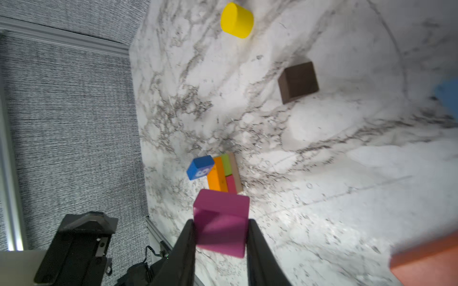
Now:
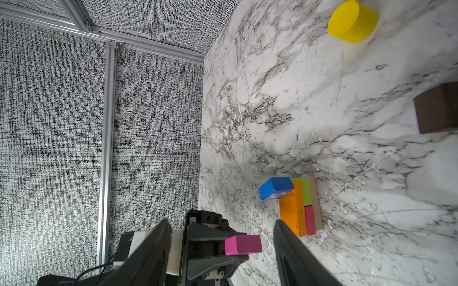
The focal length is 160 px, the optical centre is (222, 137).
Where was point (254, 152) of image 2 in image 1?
[189, 141]
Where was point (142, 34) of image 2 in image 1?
[35, 20]
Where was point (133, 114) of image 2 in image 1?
[41, 123]
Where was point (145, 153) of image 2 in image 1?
[70, 167]
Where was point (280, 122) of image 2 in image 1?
[204, 109]
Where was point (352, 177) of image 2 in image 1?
[254, 145]
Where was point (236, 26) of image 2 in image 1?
[155, 17]
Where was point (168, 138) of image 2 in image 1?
[98, 144]
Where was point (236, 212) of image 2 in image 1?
[182, 201]
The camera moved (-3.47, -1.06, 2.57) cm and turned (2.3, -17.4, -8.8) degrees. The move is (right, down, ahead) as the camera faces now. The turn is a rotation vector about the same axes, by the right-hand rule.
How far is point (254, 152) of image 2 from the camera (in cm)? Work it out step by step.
Same point in image 1: (189, 141)
Lens distortion: small
Corrected for the turn = (189, 141) rotated by (-2.3, 17.4, 8.8) degrees = (237, 146)
Parallax in x = 237 − 254 = -17 px
Pixels from centre = 237 − 222 = 15 px
Depth = (focal length × move right − pixels from centre × move ahead) / parallax = (160 × (-3.47) − 15 × 2.57) / (-17) = (-555.2 − 38.55) / (-17) = -593.75 / (-17) = 34.9 cm
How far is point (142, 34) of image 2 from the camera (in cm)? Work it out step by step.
Same point in image 1: (35, 20)
Lens distortion: small, but non-square pixels can throw off triangulation
Estimated depth ≈ 67.4 cm
